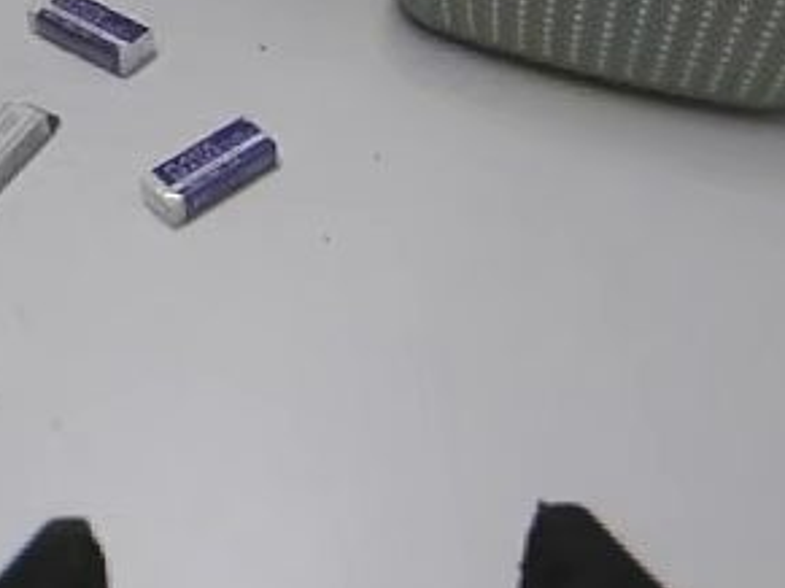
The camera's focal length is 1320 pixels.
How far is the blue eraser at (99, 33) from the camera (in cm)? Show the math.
Real size ≈ 4.7 cm
Edges: (44, 5), (150, 60)
Size in pixels = √((150 − 44)² + (60 − 5)²) = 119 px
Depth = focal length × real size / size in pixels = 1320 × 4.7 / 119 = 52.1 cm
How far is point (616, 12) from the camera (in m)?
0.465
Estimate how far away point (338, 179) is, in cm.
47.1
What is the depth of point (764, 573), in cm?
37.3
